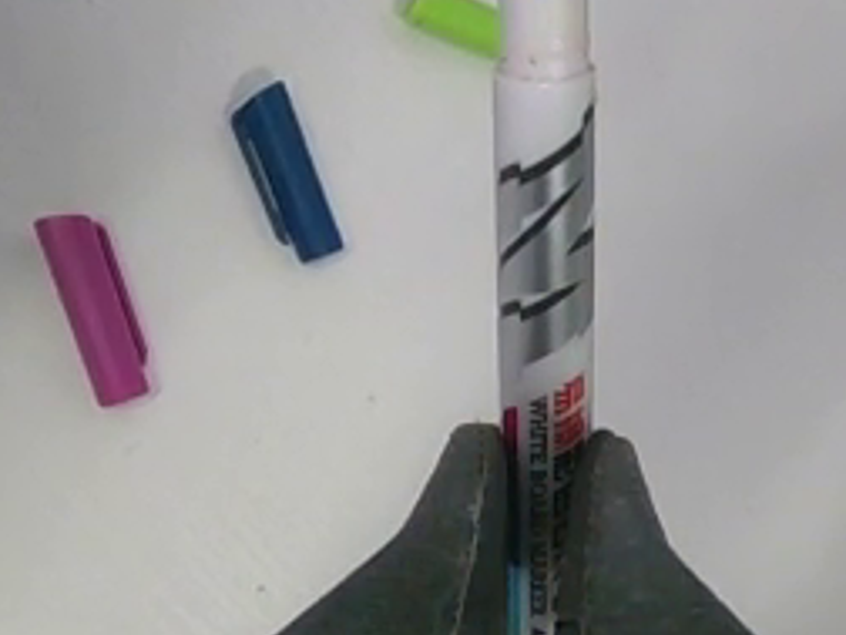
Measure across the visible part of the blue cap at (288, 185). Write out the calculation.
Actual size ≈ 3.8 cm
Endpoints: (256, 99), (315, 256)
Size in the image = √((315 − 256)² + (256 − 99)²) = 168 px
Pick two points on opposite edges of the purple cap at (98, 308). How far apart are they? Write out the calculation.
Actual size ≈ 4.0 cm
Endpoints: (66, 217), (130, 397)
Size in the image = √((130 − 66)² + (397 − 217)²) = 191 px
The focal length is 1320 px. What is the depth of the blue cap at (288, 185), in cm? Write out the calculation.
Distance from the camera = focal length × actual size / size in the image = 1320 × 3.8 / 168 = 29.9 cm
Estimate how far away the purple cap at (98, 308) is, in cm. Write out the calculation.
Distance from the camera = focal length × actual size / size in the image = 1320 × 4.0 / 191 = 27.6 cm
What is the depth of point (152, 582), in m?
0.28
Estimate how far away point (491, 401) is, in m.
0.33
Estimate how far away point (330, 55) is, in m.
0.32
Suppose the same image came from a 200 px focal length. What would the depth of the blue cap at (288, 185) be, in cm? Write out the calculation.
Distance from the camera = focal length × actual size / size in the image = 200 × 3.8 / 168 = 4.5 cm
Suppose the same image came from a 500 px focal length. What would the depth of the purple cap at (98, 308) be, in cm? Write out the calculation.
Distance from the camera = focal length × actual size / size in the image = 500 × 4.0 / 191 = 10.5 cm
